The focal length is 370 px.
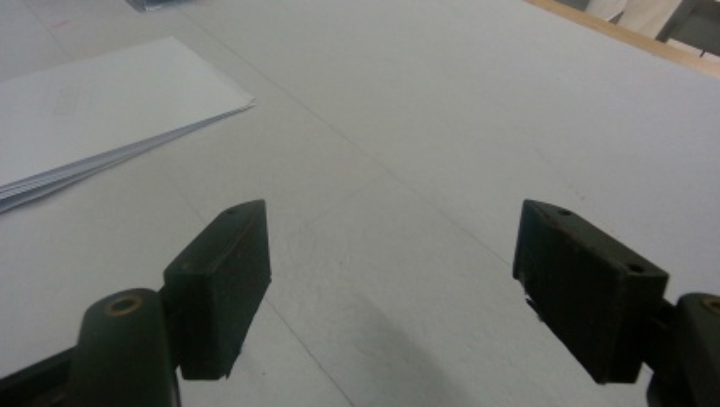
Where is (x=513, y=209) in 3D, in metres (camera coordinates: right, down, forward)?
(0.080, 0.003, 0.192)

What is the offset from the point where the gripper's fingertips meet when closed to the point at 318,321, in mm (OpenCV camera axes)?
(-25, 40, 33)

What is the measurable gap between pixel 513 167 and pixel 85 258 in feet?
0.71

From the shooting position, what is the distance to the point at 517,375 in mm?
138

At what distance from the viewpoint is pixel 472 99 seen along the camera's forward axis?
0.835 ft

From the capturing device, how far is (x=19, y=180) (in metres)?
0.17

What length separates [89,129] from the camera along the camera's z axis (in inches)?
7.74

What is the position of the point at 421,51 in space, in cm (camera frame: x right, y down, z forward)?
(5.0, -12.1, 29.4)

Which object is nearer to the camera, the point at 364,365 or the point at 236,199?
the point at 364,365

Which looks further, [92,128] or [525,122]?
[525,122]

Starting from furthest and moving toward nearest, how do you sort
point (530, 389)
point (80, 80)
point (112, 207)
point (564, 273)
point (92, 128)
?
1. point (80, 80)
2. point (92, 128)
3. point (112, 207)
4. point (530, 389)
5. point (564, 273)

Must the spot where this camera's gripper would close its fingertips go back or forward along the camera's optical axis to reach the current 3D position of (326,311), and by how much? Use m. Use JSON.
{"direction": "forward", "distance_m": 0.036}

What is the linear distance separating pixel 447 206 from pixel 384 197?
3.2 centimetres

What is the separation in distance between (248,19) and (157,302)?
11.89 inches

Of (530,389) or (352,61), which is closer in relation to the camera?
(530,389)

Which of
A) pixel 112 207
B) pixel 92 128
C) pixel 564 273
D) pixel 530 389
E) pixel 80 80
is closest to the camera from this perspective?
pixel 564 273

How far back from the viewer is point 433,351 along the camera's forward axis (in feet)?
0.46

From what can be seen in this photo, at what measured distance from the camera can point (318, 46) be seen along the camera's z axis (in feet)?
0.94

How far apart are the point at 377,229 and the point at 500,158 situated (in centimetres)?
9.3

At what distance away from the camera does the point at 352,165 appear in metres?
0.20

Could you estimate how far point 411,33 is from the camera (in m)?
0.31

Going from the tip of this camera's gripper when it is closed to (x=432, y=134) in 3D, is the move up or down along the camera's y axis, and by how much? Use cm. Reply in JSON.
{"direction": "up", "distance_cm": 4.8}

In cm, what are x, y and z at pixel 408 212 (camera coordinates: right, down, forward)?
(2.4, 0.5, 18.4)

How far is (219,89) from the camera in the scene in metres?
0.23

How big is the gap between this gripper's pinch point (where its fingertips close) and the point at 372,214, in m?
0.07

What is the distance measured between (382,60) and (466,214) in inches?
5.95

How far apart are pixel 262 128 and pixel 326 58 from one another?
92 mm
